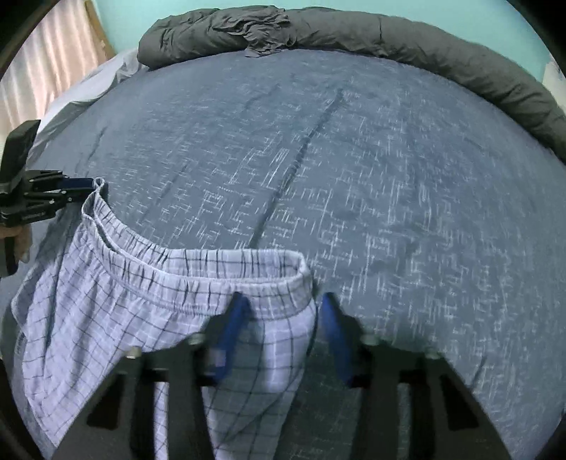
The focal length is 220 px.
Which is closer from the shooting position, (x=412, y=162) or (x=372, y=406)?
(x=372, y=406)

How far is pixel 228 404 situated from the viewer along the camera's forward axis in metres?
0.104

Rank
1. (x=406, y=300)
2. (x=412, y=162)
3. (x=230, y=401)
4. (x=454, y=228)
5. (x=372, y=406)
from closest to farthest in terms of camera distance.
(x=372, y=406)
(x=230, y=401)
(x=406, y=300)
(x=454, y=228)
(x=412, y=162)

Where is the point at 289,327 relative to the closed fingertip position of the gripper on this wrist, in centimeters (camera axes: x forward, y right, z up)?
(-0.2, 0.2, -1.3)

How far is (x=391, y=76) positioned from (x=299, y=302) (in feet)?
1.685

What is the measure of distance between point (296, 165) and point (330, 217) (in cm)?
6.7

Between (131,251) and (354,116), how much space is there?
298mm

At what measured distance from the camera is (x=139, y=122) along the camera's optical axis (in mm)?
297

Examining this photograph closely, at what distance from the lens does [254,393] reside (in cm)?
10.9

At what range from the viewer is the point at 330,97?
274mm

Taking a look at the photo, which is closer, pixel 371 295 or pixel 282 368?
pixel 282 368

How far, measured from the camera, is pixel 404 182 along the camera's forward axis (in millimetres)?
185

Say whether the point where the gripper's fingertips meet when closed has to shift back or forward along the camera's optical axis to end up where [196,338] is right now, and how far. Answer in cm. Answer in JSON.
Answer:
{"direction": "back", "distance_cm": 5.1}

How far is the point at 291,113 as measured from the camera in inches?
9.91

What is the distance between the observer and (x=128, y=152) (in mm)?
249

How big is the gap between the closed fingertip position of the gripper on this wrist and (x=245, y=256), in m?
0.042

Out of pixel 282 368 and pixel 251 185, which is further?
pixel 251 185

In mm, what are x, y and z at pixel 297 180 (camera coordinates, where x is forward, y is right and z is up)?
(190, 12, 58)

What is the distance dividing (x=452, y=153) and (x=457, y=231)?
0.443 feet

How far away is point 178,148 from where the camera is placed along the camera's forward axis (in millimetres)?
233

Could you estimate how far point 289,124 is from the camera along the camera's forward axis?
238 millimetres

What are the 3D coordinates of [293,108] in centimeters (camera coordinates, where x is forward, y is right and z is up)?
(25.9, 1.1, 19.0)

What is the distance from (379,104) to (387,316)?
308 mm

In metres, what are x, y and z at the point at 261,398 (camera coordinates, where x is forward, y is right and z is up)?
(0.108, -0.014, -0.091)

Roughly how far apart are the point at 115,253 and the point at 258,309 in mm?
127

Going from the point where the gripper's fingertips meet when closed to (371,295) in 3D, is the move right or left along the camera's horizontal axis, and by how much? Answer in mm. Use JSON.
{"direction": "right", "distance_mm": 58}

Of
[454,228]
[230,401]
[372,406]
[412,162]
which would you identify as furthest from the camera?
[412,162]
